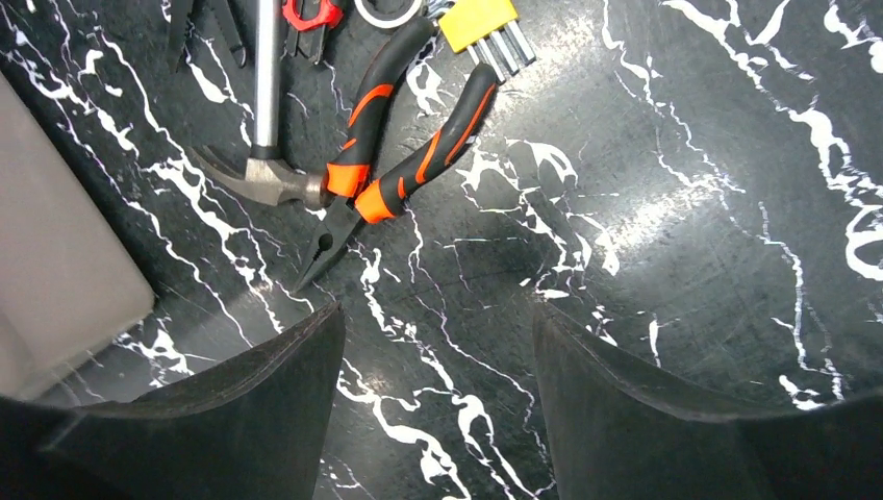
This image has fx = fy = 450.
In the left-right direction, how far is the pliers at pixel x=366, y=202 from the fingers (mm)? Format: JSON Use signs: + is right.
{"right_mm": -36}
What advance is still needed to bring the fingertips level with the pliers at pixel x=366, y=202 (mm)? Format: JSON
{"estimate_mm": 88}
